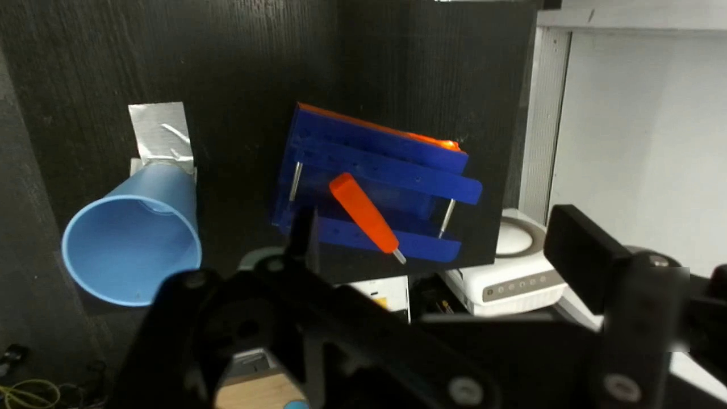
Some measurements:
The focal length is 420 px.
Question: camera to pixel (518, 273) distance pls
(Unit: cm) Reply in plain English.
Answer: Along the camera's viewing axis, pixel (518, 273) is 135.3 cm out.

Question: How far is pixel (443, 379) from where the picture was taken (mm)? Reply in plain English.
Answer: Measured from the camera, pixel (443, 379) is 70 mm away.

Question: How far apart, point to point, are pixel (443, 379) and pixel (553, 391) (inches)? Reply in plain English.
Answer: As the crow flies, pixel (443, 379) to pixel (553, 391) is 0.9 in.

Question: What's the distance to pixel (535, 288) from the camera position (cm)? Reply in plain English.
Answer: The depth of pixel (535, 288) is 139.2 cm.

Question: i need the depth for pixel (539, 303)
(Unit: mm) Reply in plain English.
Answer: Pixel (539, 303) has a depth from the camera of 1423 mm.

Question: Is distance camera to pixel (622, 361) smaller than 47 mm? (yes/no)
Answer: No.

